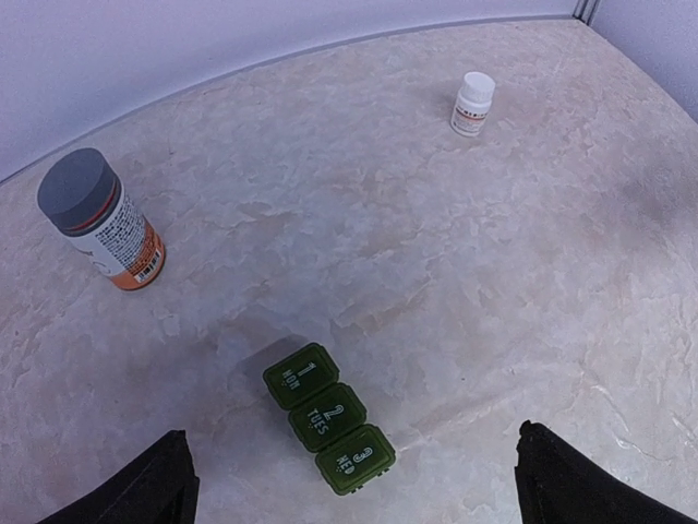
### The white bottle near (473, 103) sits toward which compass direction, east or west, if this photo was taken with the camera level and looking north?
[A] east
[B] west
[A] east

### If the image were rotated 180 degrees in its own plane, which side of the round grey cap near (76, 188) would the white bottle near (473, 103) be on, right or left?
[A] right
[B] left
[B] left

### If this photo were rotated a quarter turn anticlockwise, which part would the round grey cap near (76, 188) end up in, top or bottom?
[A] bottom
[B] top
[A] bottom

### With one ping from a sonar on the camera, would it pick up the echo off the white bottle near (473, 103) after the one off the round grey cap near (76, 188)?
[A] no
[B] yes
[B] yes

### Using a camera frame where z increases straight out from the lens, is the z value of the round grey cap near (76, 188) smaller than that of the white bottle near (473, 103)?
[A] yes
[B] no
[A] yes

